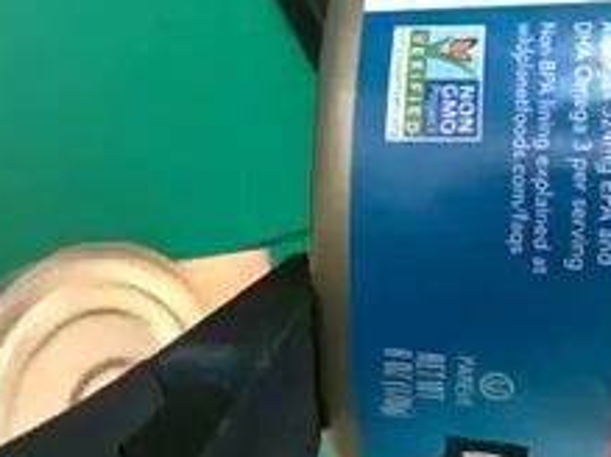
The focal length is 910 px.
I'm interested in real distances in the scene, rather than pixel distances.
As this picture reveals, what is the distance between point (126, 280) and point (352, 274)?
12.5cm

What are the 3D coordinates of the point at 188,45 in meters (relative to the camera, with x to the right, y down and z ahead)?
(-0.048, -0.078, 0.387)

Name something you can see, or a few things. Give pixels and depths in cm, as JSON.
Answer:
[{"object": "held tin", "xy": [534, 207], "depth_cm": 8.6}]

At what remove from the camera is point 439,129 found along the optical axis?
0.289 feet

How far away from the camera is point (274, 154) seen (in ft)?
1.384

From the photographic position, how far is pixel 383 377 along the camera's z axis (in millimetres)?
94

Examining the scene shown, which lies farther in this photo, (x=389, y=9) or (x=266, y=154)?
(x=266, y=154)

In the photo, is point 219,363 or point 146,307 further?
point 146,307

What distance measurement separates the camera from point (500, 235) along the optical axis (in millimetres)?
87

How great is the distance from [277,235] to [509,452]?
1.043ft

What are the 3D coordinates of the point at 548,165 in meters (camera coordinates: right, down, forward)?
(0.023, -0.006, 0.085)

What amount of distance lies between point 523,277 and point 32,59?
0.264 meters

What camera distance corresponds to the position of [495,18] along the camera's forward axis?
90 mm

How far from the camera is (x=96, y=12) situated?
34.6 centimetres

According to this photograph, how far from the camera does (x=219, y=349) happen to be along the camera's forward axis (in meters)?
0.083

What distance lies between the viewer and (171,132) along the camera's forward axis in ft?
1.208

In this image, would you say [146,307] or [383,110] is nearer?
[383,110]

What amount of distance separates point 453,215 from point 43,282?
125 mm
